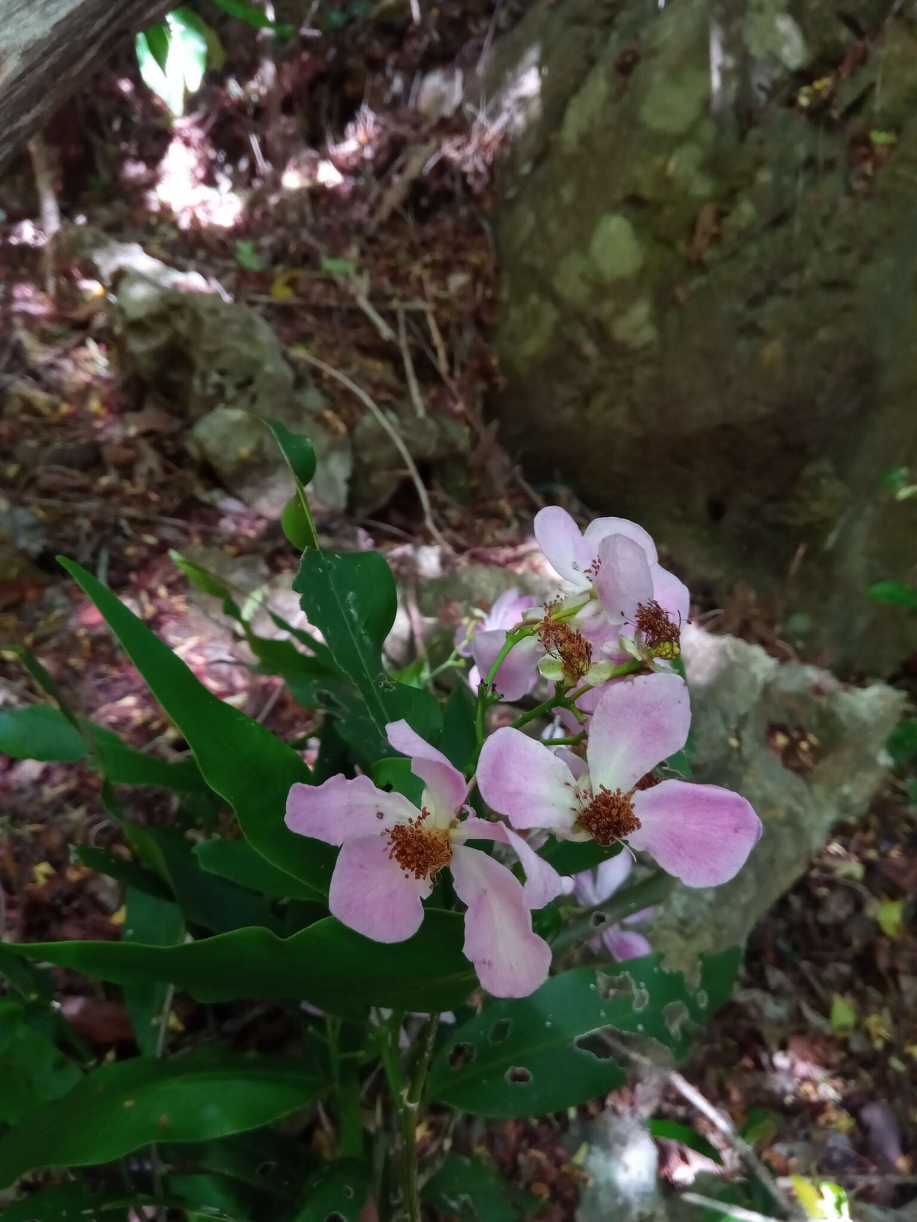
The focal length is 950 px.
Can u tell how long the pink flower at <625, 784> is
62 mm.
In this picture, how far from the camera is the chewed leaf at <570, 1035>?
299 mm.
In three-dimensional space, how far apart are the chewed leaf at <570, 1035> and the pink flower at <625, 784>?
129 mm.
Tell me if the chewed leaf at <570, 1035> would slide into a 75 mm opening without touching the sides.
Yes.
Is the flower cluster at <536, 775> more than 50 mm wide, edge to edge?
Yes.
